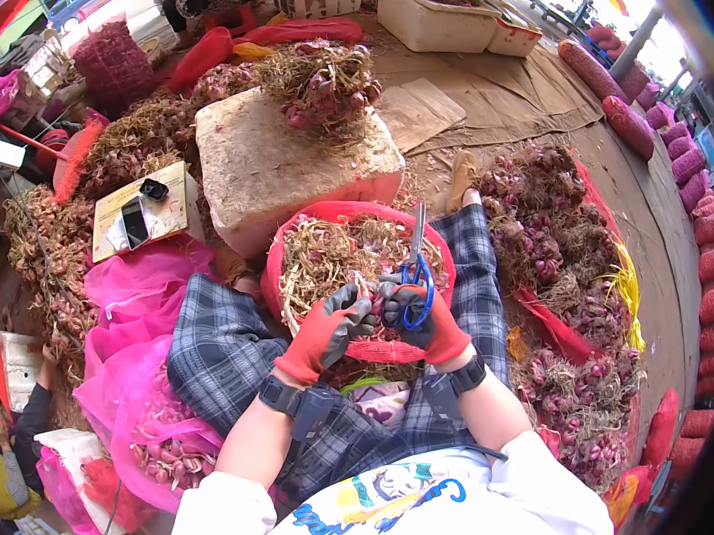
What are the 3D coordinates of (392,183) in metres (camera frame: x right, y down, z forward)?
(0.085, -0.194, 0.614)

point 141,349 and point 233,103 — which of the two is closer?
point 141,349

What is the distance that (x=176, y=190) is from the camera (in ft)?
2.055

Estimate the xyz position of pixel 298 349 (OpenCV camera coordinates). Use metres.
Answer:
(-0.069, 0.099, 0.312)

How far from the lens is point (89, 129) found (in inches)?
23.16

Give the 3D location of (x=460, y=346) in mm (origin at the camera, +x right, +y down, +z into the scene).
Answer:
(136, 102, 327)

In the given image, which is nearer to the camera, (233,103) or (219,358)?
(219,358)

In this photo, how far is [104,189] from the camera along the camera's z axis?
24.45 inches

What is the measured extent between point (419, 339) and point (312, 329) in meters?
0.140

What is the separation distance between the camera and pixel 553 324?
0.748m

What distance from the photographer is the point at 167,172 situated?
0.634 metres

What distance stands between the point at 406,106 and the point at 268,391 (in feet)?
3.673

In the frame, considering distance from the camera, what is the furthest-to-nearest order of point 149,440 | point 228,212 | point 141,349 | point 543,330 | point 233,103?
1. point 543,330
2. point 233,103
3. point 228,212
4. point 141,349
5. point 149,440

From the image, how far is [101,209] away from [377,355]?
92.5cm

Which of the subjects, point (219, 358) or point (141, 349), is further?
point (141, 349)

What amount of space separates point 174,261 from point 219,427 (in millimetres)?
509

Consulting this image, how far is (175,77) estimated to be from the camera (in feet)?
2.745

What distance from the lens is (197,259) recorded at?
68.9 cm

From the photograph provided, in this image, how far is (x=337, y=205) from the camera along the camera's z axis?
0.530 meters

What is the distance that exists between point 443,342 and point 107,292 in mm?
770

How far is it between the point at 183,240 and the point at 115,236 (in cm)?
23.8

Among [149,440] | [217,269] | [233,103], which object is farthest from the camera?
[217,269]

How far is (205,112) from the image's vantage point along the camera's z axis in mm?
556
